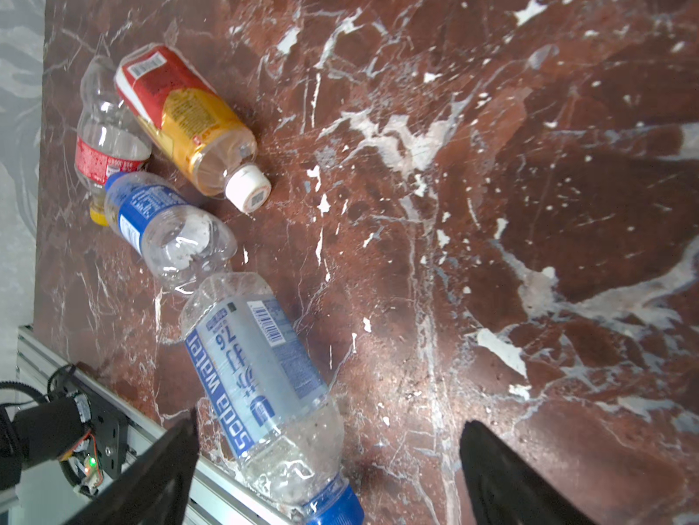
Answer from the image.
the surface at column 424, row 388 distance from viewpoint:
17.5 cm
farther from viewpoint the surface at column 661, row 304 vs the surface at column 461, row 407:
the surface at column 461, row 407
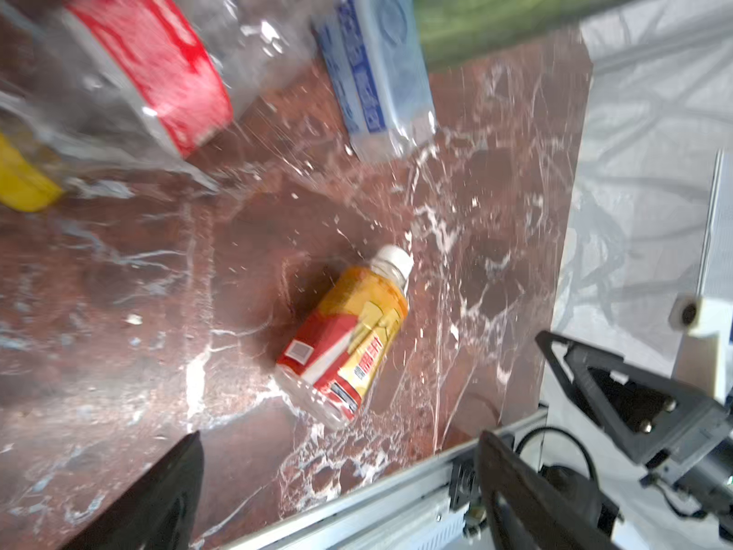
the surface at column 91, row 167 distance from viewpoint:
12.3 cm
farther from viewpoint the surface at column 365, row 35 vs the surface at column 65, row 249:
the surface at column 365, row 35
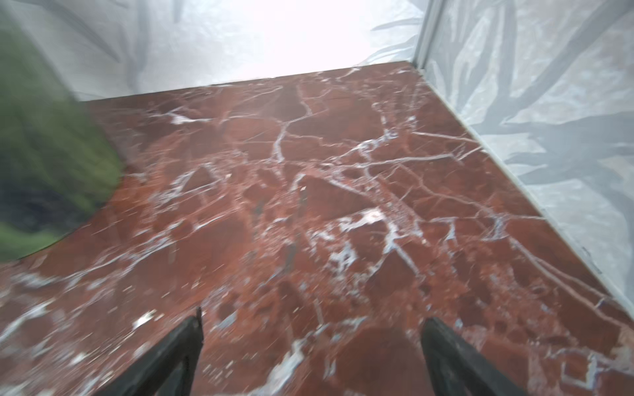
the surface at column 436, row 191 distance from viewpoint:
26.1 cm
farther from viewpoint the surface at column 91, row 151 vs the surface at column 312, row 286:
the surface at column 91, row 151
